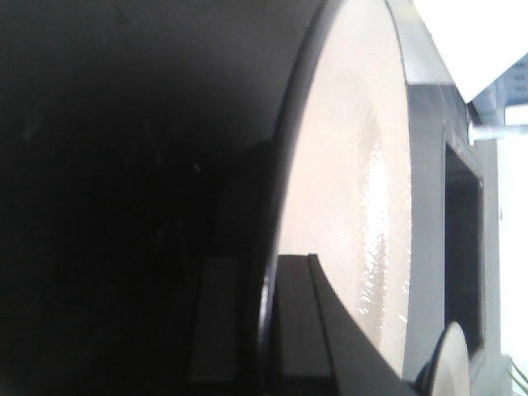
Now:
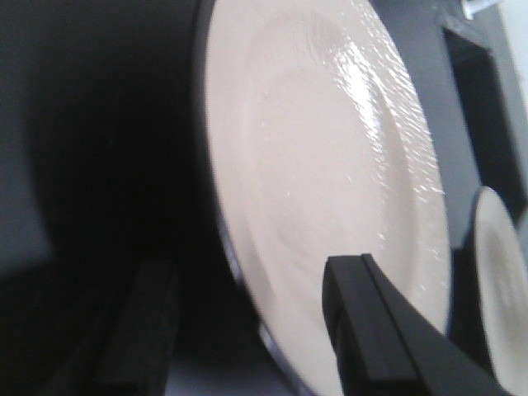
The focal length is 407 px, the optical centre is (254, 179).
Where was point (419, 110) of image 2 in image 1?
[408, 227]
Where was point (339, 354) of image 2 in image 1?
on the gripper
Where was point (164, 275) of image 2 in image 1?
on the gripper
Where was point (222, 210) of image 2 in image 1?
moved
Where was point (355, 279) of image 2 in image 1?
on the gripper
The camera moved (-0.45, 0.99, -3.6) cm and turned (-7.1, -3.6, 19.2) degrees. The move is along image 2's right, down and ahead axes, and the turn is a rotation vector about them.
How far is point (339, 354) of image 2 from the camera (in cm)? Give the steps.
In image 1: it moves with the camera, so can't triangulate
Depth ≈ 8.9 cm
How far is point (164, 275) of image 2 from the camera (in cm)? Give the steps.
In image 1: it moves with the camera, so can't triangulate
Depth ≈ 9.7 cm
